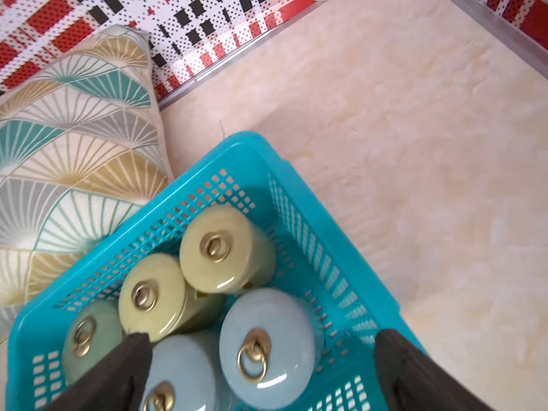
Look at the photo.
the basket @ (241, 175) target offset from fingertips: Left by 2.0 centimetres, then up by 0.3 centimetres, then forward by 19.6 centimetres
approach-axis distance from fingertips to the yellow canister @ (227, 254): 12.4 centimetres
hand lateral shift for the yellow canister @ (227, 254): Left by 3.0 centimetres
